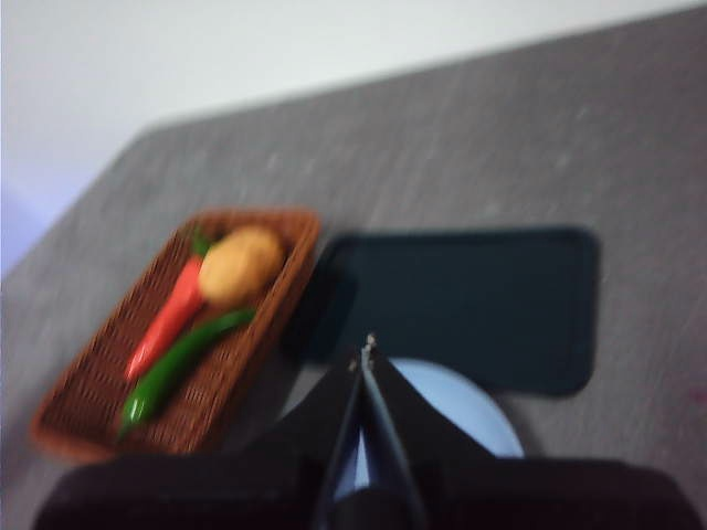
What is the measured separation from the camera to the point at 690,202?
417 millimetres

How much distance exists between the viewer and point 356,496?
0.273 feet

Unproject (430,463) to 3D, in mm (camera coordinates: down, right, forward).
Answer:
(26, 9, 64)

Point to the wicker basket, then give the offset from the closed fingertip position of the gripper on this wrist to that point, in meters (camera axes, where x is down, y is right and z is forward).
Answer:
(97, 366), offset (0.074, -0.256, 0.351)

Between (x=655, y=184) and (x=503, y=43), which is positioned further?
(x=503, y=43)

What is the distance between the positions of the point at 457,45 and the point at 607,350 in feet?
1.743

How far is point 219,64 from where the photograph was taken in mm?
880

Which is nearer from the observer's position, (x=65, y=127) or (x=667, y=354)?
(x=667, y=354)

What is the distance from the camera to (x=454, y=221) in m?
0.506

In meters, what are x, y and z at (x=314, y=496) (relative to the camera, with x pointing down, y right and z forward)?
(0.032, -0.007, 0.068)

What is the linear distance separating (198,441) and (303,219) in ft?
0.752

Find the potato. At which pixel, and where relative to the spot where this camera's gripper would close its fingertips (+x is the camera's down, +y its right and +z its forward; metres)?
(240,264), offset (-0.025, -0.119, 0.351)

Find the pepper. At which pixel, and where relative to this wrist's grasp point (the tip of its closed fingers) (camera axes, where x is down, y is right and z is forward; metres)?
(182, 366), offset (0.071, -0.169, 0.337)

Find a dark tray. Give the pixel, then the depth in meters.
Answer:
(464, 299), 0.433 meters

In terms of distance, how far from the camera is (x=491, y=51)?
0.711m

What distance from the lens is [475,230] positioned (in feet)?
1.588

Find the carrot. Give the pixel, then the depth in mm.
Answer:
[167, 318], 510 mm

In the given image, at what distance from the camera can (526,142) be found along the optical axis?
1.791 ft

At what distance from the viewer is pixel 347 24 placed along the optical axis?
0.754m

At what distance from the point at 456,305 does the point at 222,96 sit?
2.290 feet

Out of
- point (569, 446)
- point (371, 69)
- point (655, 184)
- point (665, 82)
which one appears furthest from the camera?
point (371, 69)

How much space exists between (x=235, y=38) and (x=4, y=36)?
1.639 ft
